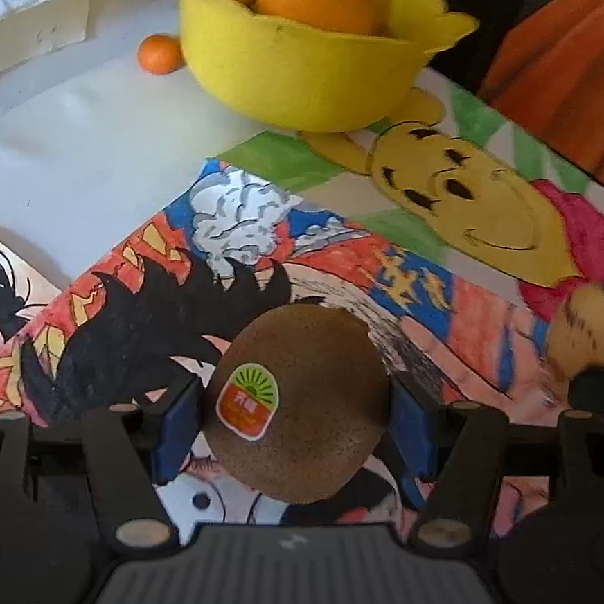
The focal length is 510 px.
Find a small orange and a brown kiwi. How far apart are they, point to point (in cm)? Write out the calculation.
Small orange: pixel (160, 52), depth ≈ 35.3 cm
Brown kiwi: pixel (322, 359), depth ≈ 13.7 cm
Gap in the image plane ≈ 21.2 cm
Depth gap = 35.3 − 13.7 = 21.6 cm
Distance = √(gap in the image plane² + depth gap²) = √(21.2² + 21.6²) = 30.3 cm
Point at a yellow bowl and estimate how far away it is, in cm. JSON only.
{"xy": [291, 74], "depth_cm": 29.2}
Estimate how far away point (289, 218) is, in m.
0.283
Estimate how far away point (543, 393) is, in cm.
23.4
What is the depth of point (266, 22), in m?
0.257
